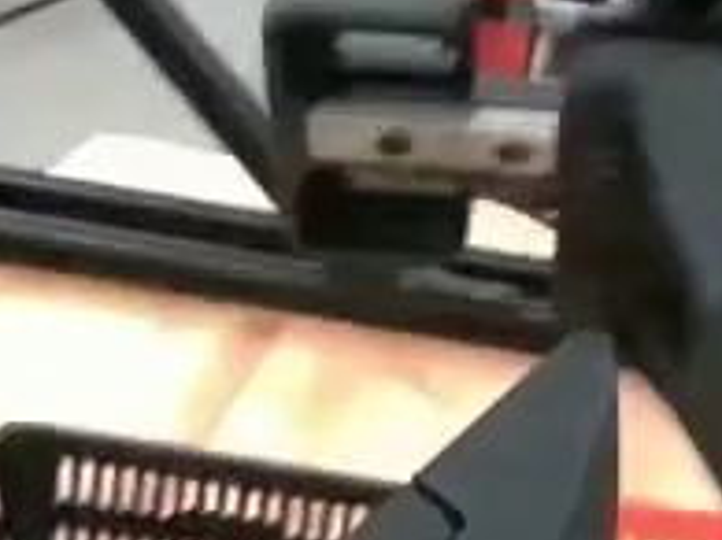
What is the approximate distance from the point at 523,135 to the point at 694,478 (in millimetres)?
325

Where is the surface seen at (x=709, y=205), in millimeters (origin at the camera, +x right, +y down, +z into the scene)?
(50, -9, 167)

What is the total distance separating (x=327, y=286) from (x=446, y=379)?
0.080m

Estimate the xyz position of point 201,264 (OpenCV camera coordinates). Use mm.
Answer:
(-74, -4, 611)

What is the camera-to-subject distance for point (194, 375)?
21.41 inches

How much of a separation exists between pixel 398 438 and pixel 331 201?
0.983 feet

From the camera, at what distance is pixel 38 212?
2.168ft

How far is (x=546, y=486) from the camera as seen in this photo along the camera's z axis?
7.5 centimetres

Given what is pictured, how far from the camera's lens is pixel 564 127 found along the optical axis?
18.9 centimetres

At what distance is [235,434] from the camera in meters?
0.505

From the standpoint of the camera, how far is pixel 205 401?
0.527 meters

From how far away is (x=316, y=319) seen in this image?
598 millimetres

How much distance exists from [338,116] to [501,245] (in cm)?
44.9

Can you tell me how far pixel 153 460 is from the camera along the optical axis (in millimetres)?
405

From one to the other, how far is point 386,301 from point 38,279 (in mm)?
167

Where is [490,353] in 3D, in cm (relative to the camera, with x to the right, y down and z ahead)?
(6.4, 4.0, 57.9)

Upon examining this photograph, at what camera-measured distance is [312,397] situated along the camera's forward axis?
1.750ft
